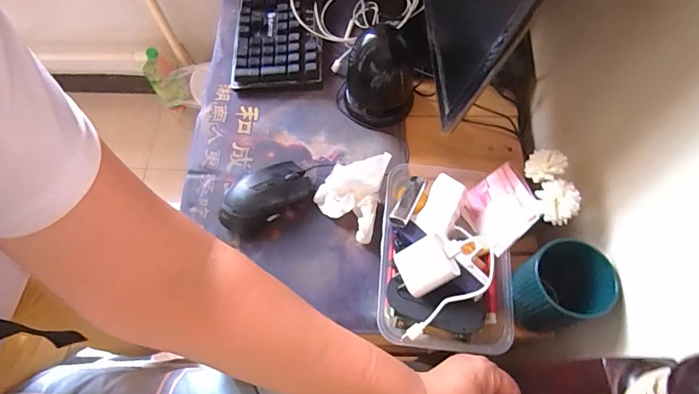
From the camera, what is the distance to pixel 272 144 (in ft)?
1.864

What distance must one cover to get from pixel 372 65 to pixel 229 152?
0.725ft

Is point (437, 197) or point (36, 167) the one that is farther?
point (437, 197)

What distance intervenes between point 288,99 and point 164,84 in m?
0.686

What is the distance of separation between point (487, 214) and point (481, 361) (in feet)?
0.571

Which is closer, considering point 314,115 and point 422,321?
point 422,321

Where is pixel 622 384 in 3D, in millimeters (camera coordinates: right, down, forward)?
(183, 126, 278)

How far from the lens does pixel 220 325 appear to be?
0.293m

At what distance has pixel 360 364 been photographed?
330 mm

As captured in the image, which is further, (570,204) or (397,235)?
(397,235)

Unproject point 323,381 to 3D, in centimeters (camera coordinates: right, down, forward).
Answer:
(-2.0, 13.9, 31.7)

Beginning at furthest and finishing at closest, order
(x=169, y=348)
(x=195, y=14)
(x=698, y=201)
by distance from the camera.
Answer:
(x=195, y=14), (x=698, y=201), (x=169, y=348)

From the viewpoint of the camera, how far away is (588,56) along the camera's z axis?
61.9 cm

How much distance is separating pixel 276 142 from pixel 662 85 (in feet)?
1.697

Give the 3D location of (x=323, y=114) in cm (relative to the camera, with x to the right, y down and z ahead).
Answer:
(-3.6, -11.6, 58.7)

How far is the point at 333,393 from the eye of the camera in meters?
0.324

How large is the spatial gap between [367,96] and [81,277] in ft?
1.287

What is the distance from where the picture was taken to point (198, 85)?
3.421 ft

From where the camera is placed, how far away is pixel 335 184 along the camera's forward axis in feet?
1.646

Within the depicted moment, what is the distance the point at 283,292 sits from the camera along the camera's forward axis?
330mm

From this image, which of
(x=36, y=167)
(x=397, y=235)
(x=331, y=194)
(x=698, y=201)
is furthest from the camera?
(x=331, y=194)

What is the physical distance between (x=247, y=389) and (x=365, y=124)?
41.6cm

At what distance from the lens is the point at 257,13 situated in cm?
63.3
